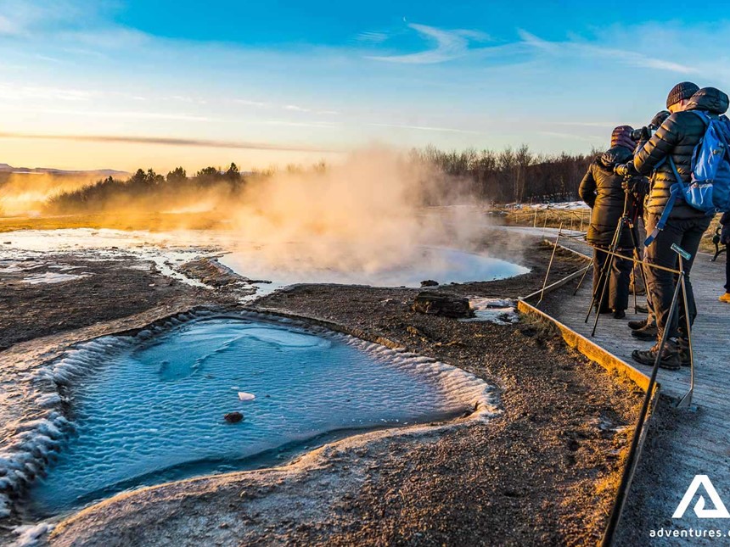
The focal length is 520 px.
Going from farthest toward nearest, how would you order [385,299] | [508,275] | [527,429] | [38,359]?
[508,275], [385,299], [38,359], [527,429]

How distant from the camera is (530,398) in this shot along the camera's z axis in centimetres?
476

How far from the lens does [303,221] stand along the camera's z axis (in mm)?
27042

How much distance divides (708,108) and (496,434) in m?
3.32

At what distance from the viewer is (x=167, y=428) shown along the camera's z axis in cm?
438

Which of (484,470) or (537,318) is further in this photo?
(537,318)

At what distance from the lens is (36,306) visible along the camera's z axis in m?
8.49

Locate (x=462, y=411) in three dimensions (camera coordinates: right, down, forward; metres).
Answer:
(0.89, 1.26, 4.76)

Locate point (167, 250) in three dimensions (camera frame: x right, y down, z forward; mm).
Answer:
(-6861, -797, 18083)

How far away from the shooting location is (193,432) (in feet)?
14.1

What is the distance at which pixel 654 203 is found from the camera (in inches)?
190

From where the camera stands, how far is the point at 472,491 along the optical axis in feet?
10.3

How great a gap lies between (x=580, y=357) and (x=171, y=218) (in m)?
33.4

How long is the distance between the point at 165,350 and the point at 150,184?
198 ft

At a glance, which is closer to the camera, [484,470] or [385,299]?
[484,470]

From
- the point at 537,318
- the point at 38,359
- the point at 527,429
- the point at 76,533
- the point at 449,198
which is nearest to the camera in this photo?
the point at 76,533

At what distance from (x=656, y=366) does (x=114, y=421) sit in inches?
167

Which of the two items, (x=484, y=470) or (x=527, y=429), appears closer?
(x=484, y=470)

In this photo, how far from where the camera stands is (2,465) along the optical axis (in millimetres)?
3604

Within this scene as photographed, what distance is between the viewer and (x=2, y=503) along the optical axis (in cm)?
322

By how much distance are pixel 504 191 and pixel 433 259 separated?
58023 mm

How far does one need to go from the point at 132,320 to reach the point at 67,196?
62.1m

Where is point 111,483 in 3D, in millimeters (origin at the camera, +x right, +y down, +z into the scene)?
(-1746, 1451, 3583)
